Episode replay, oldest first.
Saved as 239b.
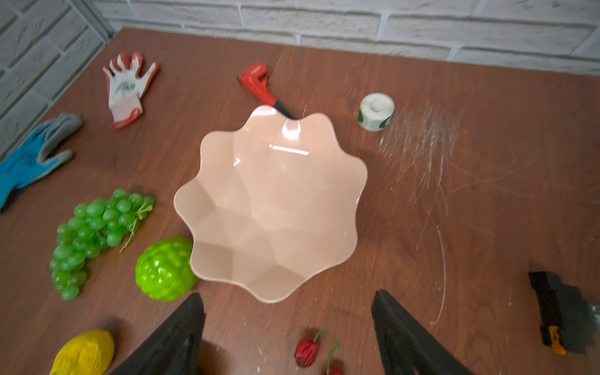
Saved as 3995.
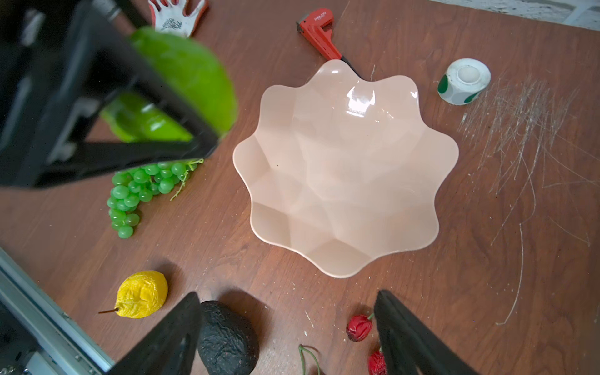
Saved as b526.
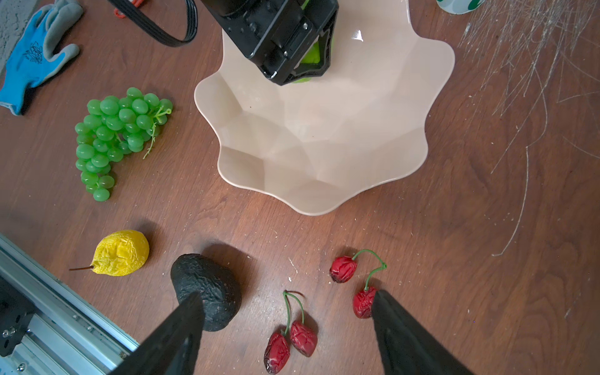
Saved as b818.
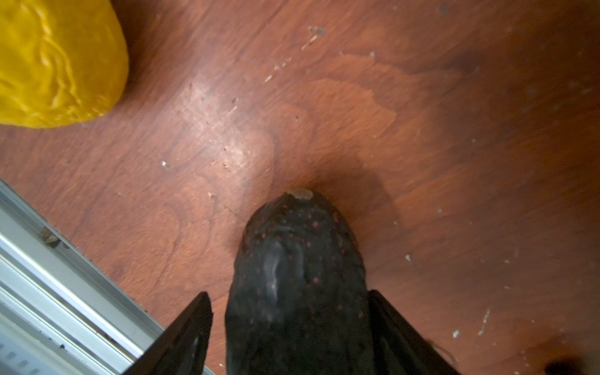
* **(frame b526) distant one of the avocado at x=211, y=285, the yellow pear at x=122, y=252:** the yellow pear
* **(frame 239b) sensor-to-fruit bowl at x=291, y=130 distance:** 13 in
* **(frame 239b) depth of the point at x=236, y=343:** 11 in
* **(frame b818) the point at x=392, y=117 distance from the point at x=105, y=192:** 6 in
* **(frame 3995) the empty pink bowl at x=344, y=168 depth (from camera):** 12 in
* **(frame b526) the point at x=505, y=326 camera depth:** 8 in
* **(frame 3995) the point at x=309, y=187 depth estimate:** 12 in
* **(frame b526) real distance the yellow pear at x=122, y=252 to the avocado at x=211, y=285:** 5 in
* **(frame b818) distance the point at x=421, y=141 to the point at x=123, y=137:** 5 in
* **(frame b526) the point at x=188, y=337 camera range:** 3 in
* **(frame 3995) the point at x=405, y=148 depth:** 11 in
